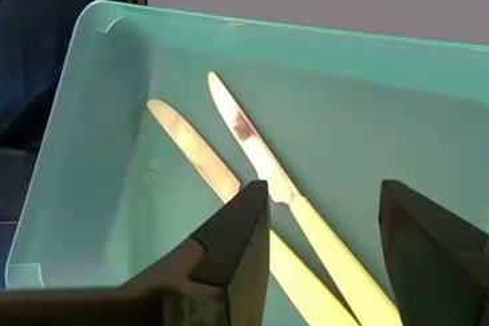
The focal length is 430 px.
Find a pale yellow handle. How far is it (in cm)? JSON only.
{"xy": [373, 307], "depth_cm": 21.6}
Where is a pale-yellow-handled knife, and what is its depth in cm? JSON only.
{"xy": [324, 314], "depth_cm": 22.8}
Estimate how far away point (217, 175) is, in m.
0.28
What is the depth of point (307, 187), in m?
0.25
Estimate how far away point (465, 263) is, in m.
0.06
